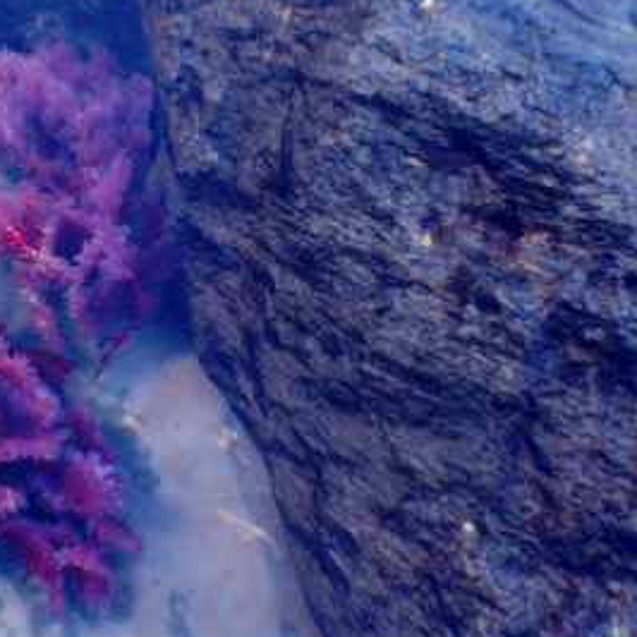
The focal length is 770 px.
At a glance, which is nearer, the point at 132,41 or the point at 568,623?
the point at 568,623

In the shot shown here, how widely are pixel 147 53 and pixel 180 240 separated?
1704mm

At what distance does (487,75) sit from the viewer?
3.77 meters

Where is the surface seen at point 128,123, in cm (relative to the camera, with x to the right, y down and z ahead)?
(-157, -162, 604)

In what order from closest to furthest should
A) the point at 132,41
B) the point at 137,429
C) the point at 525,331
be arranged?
the point at 525,331, the point at 137,429, the point at 132,41

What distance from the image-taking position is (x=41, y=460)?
4.22 metres

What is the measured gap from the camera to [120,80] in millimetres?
6135

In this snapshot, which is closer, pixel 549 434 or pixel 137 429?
pixel 549 434

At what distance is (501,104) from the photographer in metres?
3.75

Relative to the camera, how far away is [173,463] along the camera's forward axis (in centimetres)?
501

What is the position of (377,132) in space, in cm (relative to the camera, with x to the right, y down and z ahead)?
(29, -97, 391)

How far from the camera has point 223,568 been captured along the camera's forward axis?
4.76m

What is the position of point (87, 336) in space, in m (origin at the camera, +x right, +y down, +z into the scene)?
(-1.58, 0.10, 5.12)

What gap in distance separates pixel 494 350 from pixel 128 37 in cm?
419

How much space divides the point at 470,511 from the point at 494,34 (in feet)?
7.90

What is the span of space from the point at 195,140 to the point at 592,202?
2561 millimetres

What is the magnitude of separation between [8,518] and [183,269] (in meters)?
2.12

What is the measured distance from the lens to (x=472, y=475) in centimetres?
404

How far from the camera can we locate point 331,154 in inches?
159

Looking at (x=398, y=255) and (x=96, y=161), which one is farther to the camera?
(x=96, y=161)

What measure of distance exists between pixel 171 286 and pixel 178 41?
1742mm

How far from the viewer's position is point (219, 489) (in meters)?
5.11

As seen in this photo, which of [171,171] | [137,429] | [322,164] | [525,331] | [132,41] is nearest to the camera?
[525,331]
